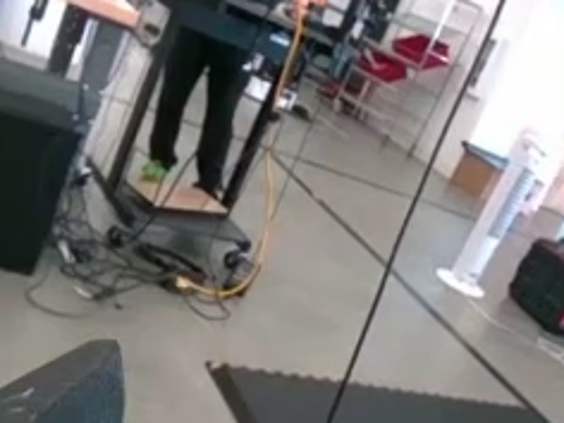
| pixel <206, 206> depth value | 128.6 inches |
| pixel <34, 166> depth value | 87.9 inches |
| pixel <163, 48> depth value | 115.6 inches |
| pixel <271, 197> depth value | 161.4 inches |
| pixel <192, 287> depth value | 107.3 inches |
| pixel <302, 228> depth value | 153.8 inches |
